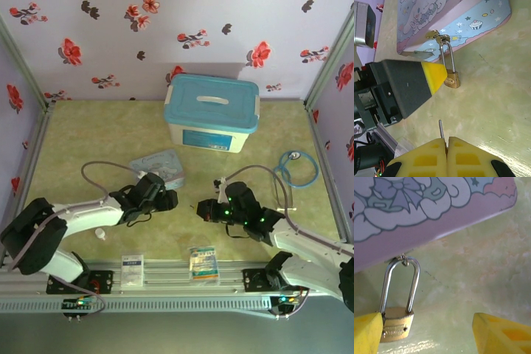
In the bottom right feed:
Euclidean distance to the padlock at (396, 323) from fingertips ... 1.2 inches
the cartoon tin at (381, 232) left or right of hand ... left
